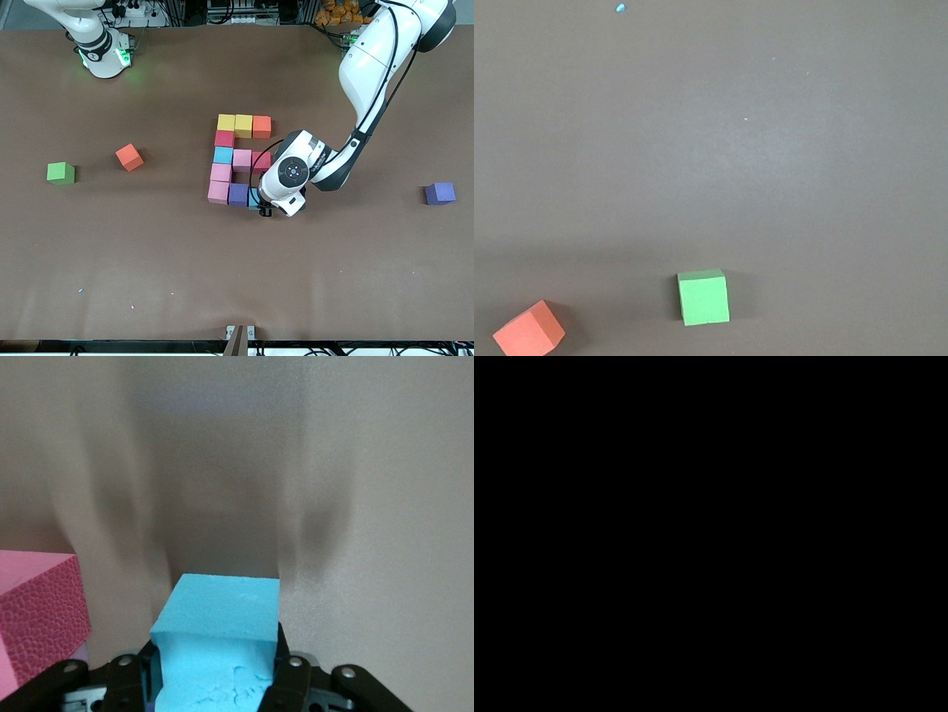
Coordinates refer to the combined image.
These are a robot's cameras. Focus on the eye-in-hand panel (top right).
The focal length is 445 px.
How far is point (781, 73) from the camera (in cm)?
58.9
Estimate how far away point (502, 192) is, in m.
0.611
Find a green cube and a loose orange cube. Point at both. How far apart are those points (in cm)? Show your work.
Green cube: at (703, 297), depth ≈ 56.5 cm
Loose orange cube: at (528, 334), depth ≈ 57.9 cm
Difference across the image ≈ 23.4 cm
Depth difference = 57.9 - 56.5 = 1.4 cm
Distance = √(difference across the image² + depth difference²) = √(23.4² + 1.4²) = 23.4 cm
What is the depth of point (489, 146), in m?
0.604
